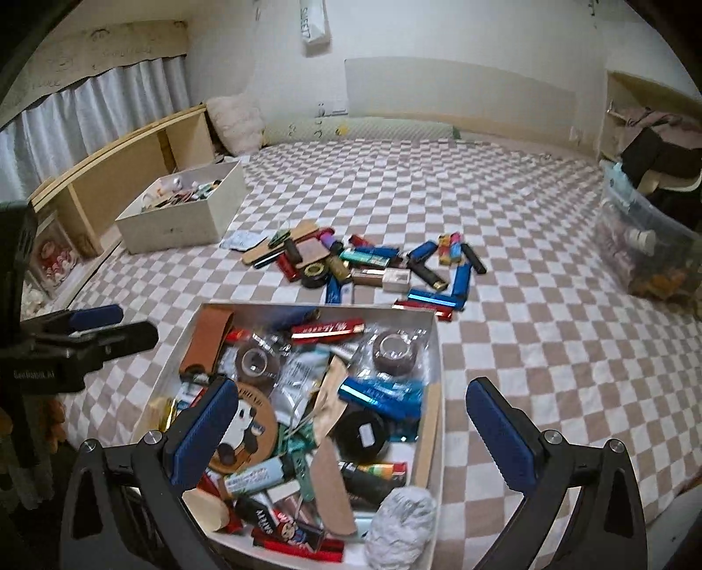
how far the surface at [322, 259] from the surface at [393, 119]
(Unit: inches) -> 37.6
Can you see whether the surface at [466, 427] or the surface at [393, 119] is farther from the camera? -> surface at [393, 119]
Which is nearer in depth, the surface at [408, 80] or the surface at [429, 226]? -> surface at [429, 226]
